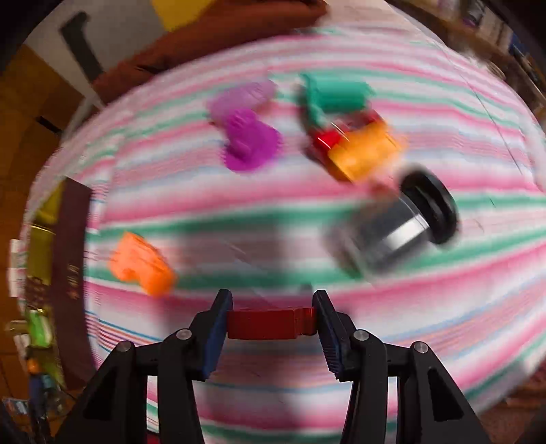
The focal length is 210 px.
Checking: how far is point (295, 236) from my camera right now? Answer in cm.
15.3 centimetres

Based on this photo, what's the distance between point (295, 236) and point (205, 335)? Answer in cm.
9.7 centimetres

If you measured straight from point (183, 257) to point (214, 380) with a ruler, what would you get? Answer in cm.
10.6 centimetres

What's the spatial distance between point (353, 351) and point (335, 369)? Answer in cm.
1.0 centimetres

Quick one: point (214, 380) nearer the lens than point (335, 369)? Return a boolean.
False

